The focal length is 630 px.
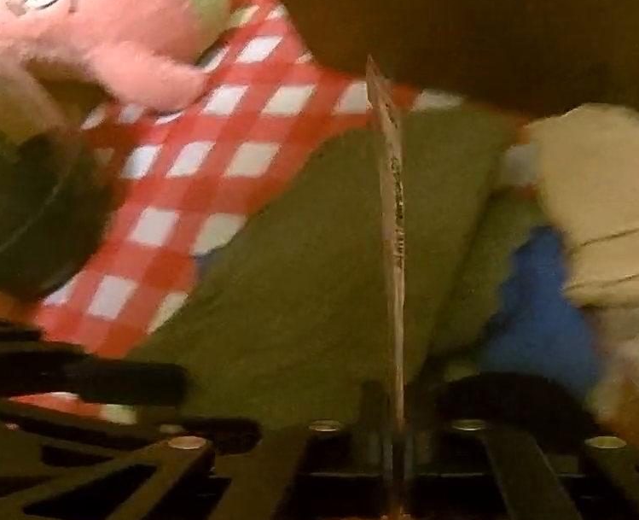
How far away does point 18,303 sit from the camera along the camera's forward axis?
428mm

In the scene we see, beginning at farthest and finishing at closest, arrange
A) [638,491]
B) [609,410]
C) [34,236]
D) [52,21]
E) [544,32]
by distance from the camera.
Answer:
[52,21]
[34,236]
[544,32]
[609,410]
[638,491]

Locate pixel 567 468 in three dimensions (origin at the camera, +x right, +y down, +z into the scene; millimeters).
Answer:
(35, 30, 83)

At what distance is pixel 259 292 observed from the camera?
288 millimetres

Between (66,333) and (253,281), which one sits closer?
(253,281)

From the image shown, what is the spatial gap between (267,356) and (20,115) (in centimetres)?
23.0

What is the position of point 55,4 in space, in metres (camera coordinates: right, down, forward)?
(-0.200, -0.185, 0.418)

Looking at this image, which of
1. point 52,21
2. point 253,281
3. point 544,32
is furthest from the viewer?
point 52,21

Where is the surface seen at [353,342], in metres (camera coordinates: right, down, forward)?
(0.014, 0.033, 0.257)

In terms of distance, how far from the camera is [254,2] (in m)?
0.53

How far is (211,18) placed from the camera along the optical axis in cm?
48.1

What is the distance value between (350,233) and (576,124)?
11.1 cm

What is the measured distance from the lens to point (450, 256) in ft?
0.81

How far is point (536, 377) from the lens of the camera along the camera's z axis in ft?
0.75

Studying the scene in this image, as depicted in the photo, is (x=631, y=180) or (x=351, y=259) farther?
(x=351, y=259)

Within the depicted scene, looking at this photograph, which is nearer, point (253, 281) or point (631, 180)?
point (631, 180)

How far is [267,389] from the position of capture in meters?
0.26

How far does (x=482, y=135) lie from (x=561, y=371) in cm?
10.6

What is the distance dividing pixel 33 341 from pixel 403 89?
0.26 metres

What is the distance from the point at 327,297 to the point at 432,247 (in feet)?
0.17

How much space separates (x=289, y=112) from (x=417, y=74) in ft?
0.31

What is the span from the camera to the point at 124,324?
14.37 inches

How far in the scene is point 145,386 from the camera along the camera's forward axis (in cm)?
26.4
